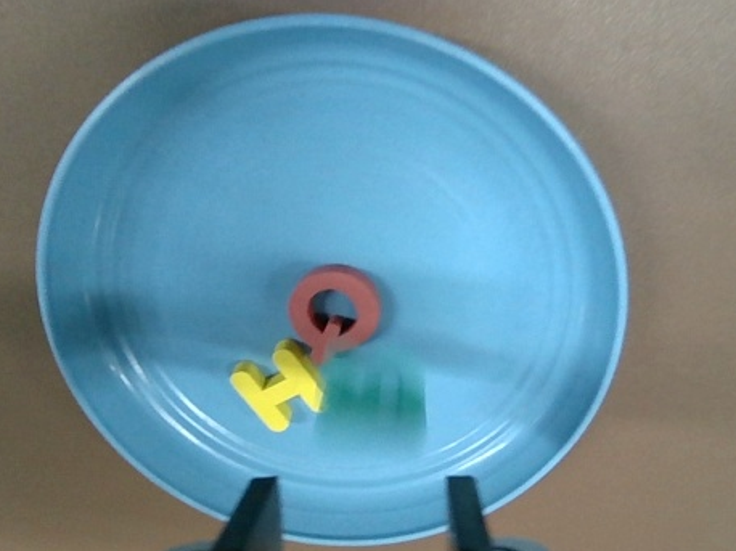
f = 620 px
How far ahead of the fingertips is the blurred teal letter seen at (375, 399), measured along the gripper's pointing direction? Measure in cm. 8.0 centimetres.
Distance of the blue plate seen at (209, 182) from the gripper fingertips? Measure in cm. 11.6 centimetres.
